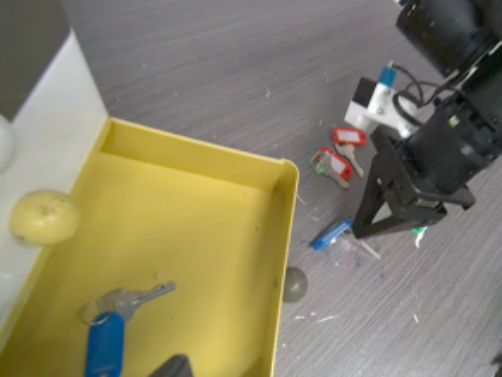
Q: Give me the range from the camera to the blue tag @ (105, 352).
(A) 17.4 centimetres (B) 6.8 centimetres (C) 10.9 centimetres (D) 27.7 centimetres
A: D
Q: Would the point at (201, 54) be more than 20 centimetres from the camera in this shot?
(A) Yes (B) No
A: A
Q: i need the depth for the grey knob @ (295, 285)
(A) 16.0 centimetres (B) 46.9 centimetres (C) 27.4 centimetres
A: C
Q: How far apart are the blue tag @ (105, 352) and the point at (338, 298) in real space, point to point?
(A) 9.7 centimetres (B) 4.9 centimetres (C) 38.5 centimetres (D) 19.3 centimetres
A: D
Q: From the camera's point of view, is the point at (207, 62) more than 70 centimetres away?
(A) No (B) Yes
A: A
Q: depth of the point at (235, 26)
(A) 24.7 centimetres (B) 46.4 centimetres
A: B
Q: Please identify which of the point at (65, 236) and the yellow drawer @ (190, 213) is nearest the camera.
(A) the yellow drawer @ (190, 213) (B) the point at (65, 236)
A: B
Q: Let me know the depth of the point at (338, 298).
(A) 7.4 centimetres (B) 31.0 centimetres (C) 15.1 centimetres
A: B
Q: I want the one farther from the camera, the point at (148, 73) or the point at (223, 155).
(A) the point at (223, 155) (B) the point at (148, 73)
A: B
